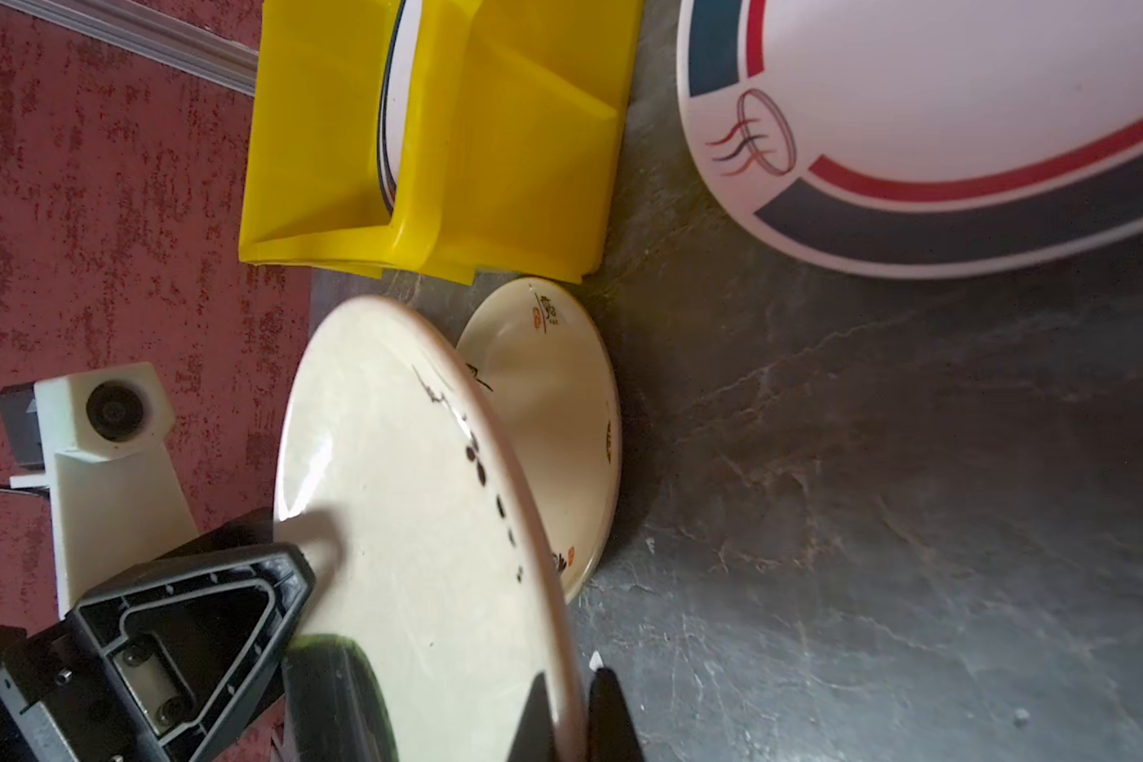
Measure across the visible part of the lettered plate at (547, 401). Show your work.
True size ≈ 12.7 cm
Edge pixels: (502, 285), (611, 528)
Apparent size = √((611 − 502)² + (528 − 285)²) = 266 px
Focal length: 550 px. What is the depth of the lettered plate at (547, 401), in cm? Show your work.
Distance from the camera = focal length × true size ÷ apparent size = 550 × 12.7 ÷ 266 = 26.3 cm
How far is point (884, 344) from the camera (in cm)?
15.5
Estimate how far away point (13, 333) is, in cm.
53.1
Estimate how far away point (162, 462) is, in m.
0.219
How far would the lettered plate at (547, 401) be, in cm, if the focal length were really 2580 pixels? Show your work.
Distance from the camera = focal length × true size ÷ apparent size = 2580 × 12.7 ÷ 266 = 123.2 cm
